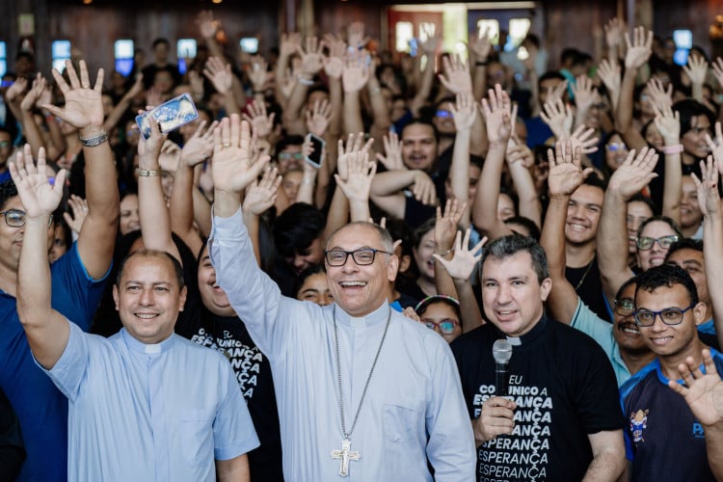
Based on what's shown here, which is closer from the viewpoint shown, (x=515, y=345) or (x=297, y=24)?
(x=515, y=345)

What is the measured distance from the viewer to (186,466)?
326cm

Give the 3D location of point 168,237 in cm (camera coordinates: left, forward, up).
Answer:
(71, 399, 1)

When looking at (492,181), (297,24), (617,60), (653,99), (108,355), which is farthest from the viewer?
(297,24)

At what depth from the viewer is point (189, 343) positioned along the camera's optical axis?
3.46m

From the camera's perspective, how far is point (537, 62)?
35.5ft

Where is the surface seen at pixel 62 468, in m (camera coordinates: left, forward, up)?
(0.95, 3.43, -0.72)

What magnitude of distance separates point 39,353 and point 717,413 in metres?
2.03

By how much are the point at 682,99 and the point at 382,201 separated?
2.75 metres

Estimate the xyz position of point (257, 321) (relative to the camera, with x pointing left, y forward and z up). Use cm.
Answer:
(31, 326, -24)

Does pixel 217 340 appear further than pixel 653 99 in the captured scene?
No

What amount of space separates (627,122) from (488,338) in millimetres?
3549

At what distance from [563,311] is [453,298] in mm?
480

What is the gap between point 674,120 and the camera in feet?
18.5

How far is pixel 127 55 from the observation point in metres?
13.2

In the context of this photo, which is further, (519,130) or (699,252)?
(519,130)

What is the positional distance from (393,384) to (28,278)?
1120mm

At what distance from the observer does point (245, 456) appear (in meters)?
3.45

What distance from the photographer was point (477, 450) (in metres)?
3.57

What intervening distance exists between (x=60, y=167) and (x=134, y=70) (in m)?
4.81

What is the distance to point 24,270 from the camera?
3.10m

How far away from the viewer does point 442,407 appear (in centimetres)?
330

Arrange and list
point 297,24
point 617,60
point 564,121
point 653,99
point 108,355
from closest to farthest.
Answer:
point 108,355
point 564,121
point 653,99
point 617,60
point 297,24
